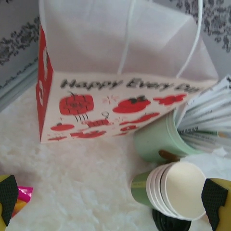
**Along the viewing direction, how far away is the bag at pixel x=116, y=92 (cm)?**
The camera is 22.6 cm from the bag at pixel x=116, y=92.

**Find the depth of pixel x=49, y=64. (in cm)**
17.1 cm from the camera.

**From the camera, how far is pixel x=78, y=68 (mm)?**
It's roughly 173 mm from the lens.

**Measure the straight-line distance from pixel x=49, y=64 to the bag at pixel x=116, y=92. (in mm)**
Around 85 mm.

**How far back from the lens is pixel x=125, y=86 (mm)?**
I'd estimate 217 mm.

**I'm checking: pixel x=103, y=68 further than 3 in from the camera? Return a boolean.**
true

